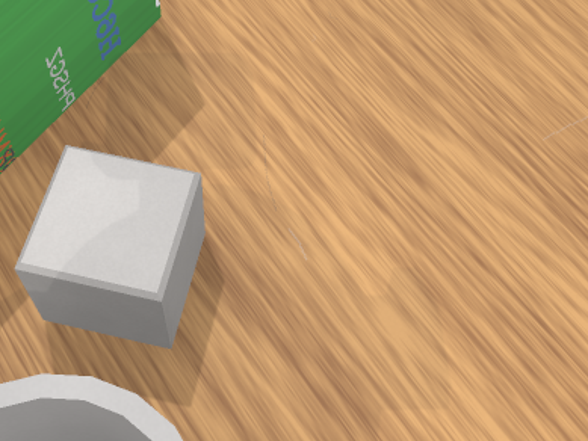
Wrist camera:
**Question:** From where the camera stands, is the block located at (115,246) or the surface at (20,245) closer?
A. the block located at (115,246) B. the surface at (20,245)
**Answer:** A

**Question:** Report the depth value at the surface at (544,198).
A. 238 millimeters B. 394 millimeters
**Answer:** A

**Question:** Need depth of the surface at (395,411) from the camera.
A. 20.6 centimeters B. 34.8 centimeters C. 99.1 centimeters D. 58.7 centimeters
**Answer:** A

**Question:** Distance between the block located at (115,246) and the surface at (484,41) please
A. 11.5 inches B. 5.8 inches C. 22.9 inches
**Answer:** B

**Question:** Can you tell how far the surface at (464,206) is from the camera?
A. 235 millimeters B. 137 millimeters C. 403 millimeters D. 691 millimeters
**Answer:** A

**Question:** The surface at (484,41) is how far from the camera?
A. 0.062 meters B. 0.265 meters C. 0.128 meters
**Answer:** B

